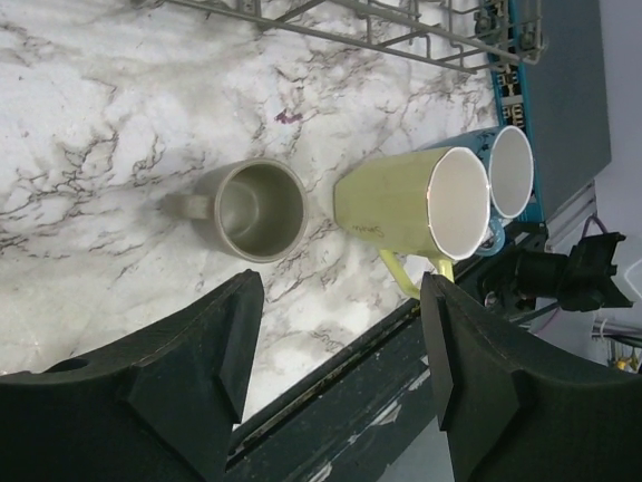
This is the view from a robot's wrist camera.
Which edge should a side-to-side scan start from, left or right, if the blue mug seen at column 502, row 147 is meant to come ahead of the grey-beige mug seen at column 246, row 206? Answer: right
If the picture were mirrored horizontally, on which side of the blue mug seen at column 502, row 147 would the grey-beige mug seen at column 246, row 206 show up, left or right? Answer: right
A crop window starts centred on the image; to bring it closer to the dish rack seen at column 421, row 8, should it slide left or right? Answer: right
